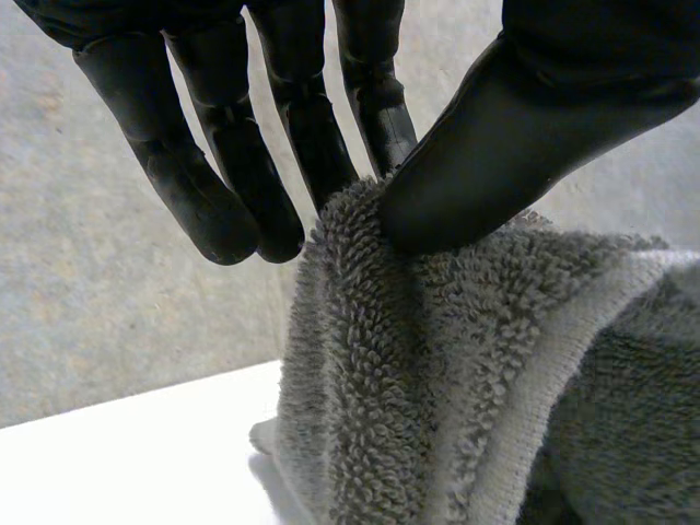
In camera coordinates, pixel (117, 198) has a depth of 22.9 inches.
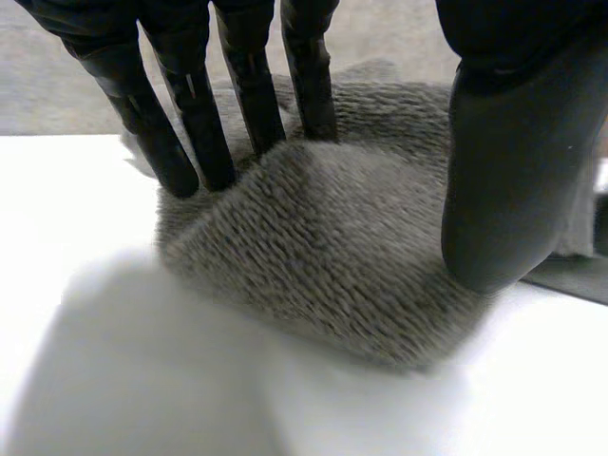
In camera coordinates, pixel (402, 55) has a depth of 29.6 inches.
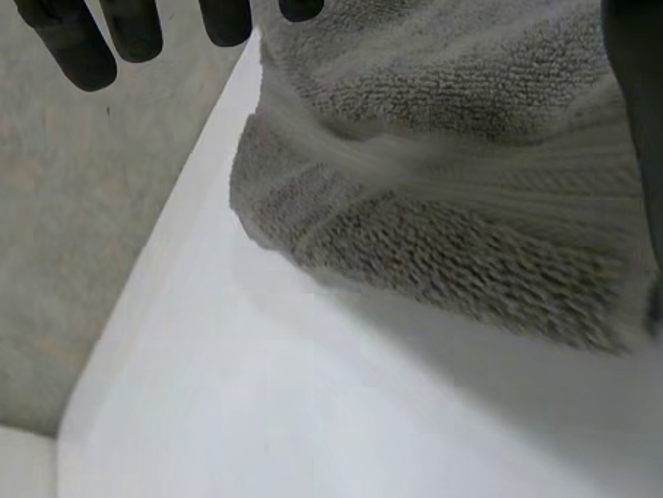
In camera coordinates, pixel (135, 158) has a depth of 24.8 inches.
